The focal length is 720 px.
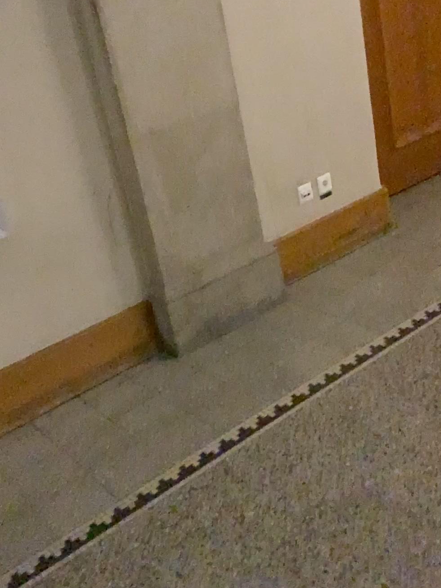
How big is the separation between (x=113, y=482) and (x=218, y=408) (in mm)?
469

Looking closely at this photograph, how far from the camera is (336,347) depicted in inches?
108

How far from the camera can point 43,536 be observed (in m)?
2.07

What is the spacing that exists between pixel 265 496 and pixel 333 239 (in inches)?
67.4

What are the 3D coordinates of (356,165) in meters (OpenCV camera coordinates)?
(0.68, -0.64, 3.53)

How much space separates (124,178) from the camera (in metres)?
2.72

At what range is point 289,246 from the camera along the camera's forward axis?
131 inches

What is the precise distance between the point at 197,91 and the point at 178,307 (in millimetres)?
856

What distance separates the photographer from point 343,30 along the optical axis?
3.22 meters

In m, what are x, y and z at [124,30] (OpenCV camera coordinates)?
(-0.34, -0.93, 2.48)

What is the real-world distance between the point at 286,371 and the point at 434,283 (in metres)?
0.87

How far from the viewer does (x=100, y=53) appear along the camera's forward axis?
252 centimetres

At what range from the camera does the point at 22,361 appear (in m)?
2.64

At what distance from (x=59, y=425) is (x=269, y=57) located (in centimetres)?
174

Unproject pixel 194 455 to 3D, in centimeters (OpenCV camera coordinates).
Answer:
(-8, 51, 229)

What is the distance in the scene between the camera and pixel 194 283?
290 centimetres

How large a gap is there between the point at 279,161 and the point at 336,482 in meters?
1.60

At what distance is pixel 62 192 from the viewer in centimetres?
260
